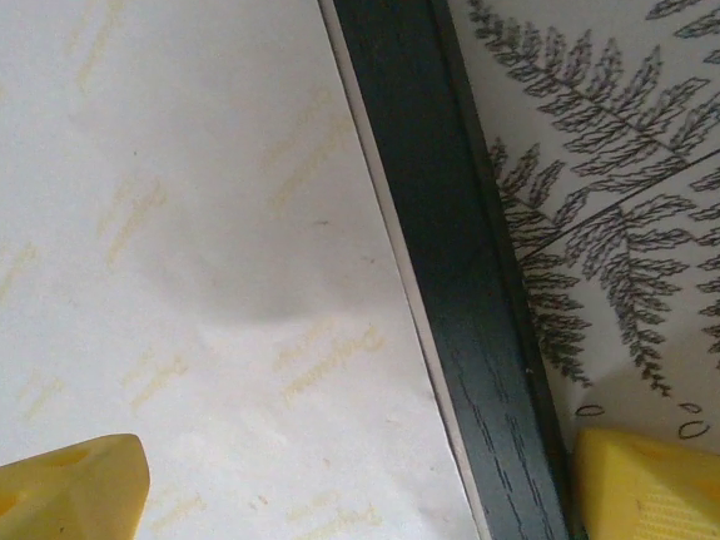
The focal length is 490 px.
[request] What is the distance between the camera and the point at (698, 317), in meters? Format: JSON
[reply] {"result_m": 0.083}
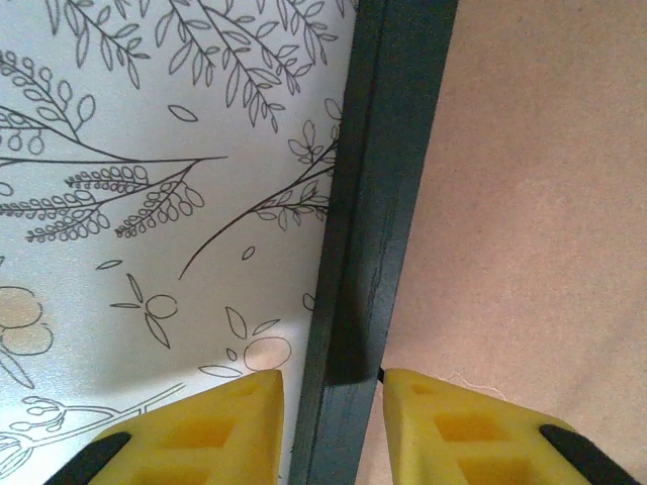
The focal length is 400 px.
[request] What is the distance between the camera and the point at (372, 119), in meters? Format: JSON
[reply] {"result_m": 0.078}
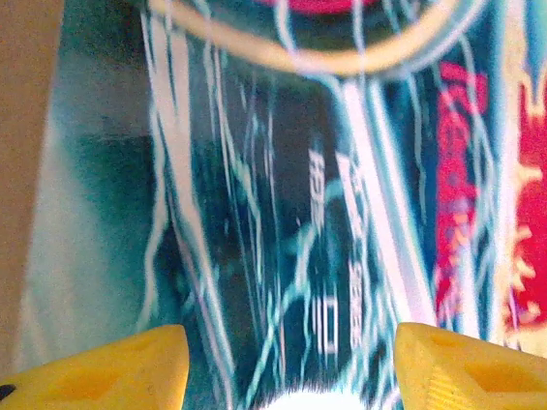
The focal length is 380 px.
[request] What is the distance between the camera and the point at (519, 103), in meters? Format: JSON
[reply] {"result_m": 0.160}
